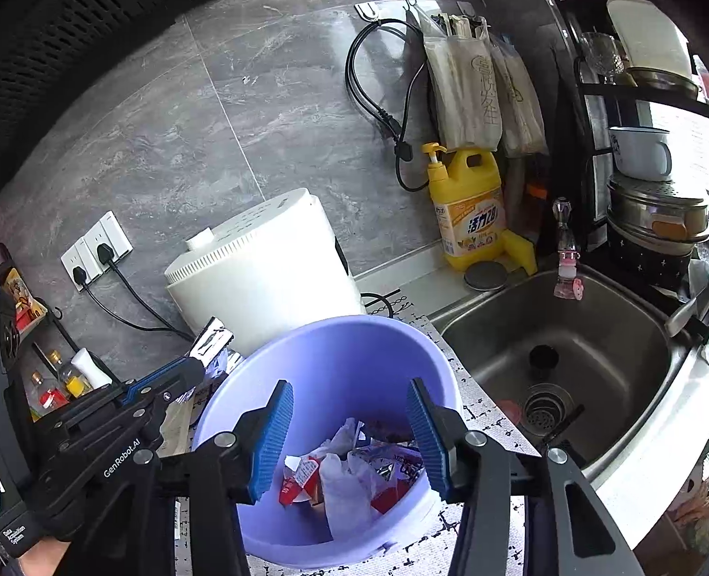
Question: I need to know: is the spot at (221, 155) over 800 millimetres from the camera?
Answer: No.

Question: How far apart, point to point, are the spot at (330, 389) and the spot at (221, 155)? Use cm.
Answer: 39.4 centimetres.

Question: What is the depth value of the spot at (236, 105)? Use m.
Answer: 0.373 metres.

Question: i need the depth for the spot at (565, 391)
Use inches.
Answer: 15.7 inches.

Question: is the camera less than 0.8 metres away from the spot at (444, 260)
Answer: Yes.

